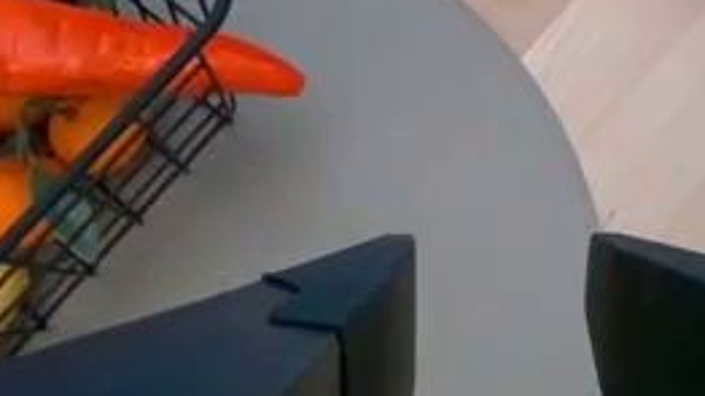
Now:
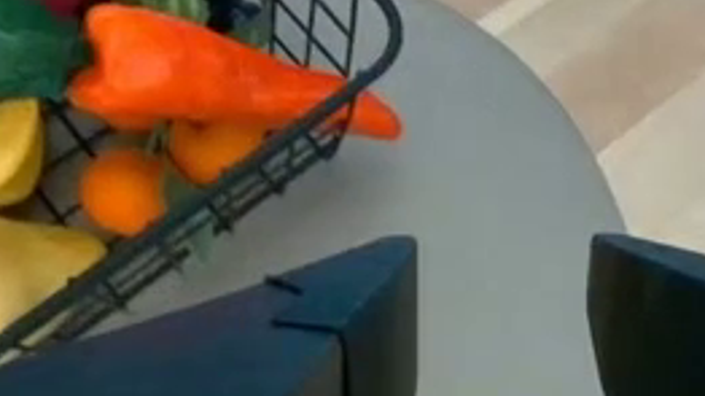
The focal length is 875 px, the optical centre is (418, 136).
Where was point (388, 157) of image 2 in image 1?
[301, 111]
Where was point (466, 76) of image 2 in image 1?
[366, 1]
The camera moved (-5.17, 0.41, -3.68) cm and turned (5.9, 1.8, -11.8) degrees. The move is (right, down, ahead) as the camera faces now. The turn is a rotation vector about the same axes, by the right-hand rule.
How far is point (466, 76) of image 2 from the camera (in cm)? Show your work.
Same point in image 1: (366, 1)
Lens distortion: small
Without the rotation = (366, 1) rotated by (-5.9, -1.8, 11.8) degrees = (359, 81)
Parallax in x = 359 - 466 = -107 px
Pixels from centre = 359 - 418 = -59 px
Depth = (focal length × move right - pixels from centre × move ahead) / parallax = (875 × (-5.17) - (-59) × (-3.68)) / (-107) = (-4523.75 - 217.12) / (-107) = -4740.87 / (-107) = 44.3 cm
